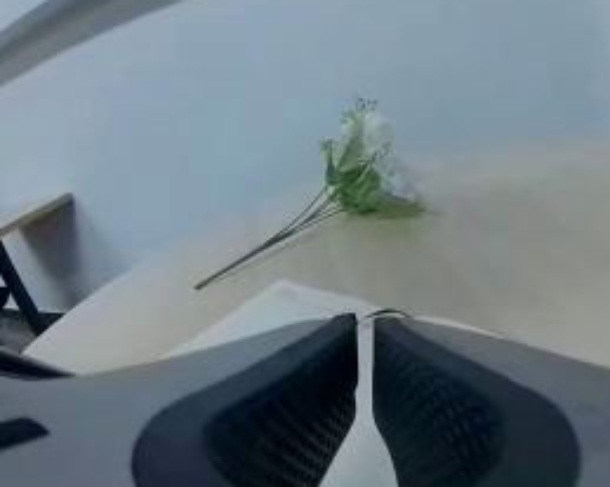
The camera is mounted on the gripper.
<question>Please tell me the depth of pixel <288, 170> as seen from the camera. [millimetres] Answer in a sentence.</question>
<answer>Looking through the camera, pixel <288, 170> is about 1229 mm away.</answer>
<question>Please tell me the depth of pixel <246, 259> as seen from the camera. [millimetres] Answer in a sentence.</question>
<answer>Looking through the camera, pixel <246, 259> is about 438 mm away.</answer>
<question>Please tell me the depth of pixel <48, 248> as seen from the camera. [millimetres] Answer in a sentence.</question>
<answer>Looking through the camera, pixel <48, 248> is about 1820 mm away.</answer>
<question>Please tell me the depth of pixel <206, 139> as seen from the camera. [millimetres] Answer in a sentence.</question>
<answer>Looking through the camera, pixel <206, 139> is about 1255 mm away.</answer>
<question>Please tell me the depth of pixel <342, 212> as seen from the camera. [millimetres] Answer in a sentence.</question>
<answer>Looking through the camera, pixel <342, 212> is about 488 mm away.</answer>
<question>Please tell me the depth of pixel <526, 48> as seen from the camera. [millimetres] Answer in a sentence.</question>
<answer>Looking through the camera, pixel <526, 48> is about 831 mm away.</answer>
